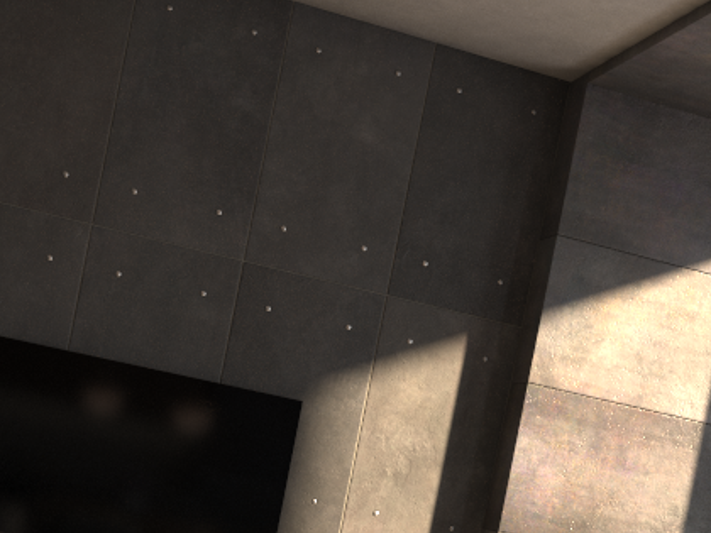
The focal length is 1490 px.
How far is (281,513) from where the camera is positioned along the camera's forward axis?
581 centimetres

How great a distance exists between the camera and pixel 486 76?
6203 mm

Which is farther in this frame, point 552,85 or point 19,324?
point 552,85

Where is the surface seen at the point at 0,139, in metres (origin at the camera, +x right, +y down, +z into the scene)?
(-1.30, -0.45, 5.71)

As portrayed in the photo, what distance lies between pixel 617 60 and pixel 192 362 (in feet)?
6.48

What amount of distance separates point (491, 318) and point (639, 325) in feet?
1.95

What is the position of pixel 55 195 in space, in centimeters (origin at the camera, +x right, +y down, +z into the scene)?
(-111, -25, 574)

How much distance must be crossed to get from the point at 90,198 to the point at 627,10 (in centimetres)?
207

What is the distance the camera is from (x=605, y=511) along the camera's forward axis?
5.93 metres

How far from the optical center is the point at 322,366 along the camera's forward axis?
5.92 meters

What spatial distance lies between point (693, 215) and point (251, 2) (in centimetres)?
194

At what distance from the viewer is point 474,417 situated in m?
6.04

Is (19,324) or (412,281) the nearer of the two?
(19,324)

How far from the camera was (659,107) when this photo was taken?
6.16m

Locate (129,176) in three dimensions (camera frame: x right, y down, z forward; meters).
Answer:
(-0.85, -0.33, 5.81)

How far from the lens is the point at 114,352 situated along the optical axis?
18.8ft

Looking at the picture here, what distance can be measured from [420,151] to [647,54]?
3.22 feet

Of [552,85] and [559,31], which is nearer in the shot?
[559,31]

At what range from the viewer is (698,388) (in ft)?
20.0

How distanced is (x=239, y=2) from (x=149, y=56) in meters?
0.41

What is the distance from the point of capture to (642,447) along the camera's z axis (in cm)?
600
